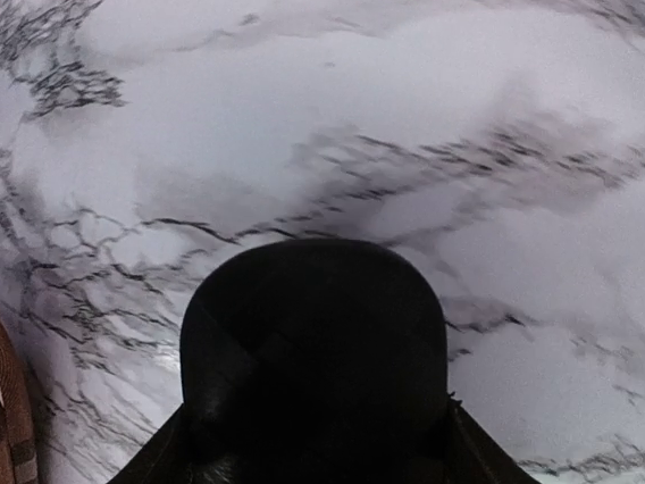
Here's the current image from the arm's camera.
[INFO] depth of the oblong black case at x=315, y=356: 7.7 cm
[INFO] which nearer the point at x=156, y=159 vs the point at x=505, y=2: the point at x=505, y=2
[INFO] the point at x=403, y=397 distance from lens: 7.7 cm
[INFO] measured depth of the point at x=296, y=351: 7.7 cm
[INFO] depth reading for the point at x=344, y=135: 10.7 cm
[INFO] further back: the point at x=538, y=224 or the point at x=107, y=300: the point at x=107, y=300
